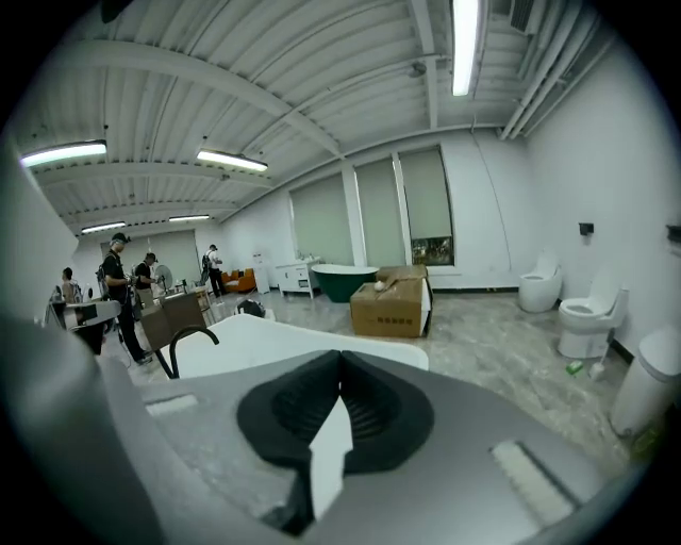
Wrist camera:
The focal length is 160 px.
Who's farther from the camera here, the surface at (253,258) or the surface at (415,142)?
The surface at (253,258), it's more distant.
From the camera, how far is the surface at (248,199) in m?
Approximately 4.14 meters.
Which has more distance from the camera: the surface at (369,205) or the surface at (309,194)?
The surface at (309,194) is further away.
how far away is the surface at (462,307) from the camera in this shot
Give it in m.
It's roughly 1.95 meters from the lens.
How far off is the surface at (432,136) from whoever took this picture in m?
It's 2.11 meters away.
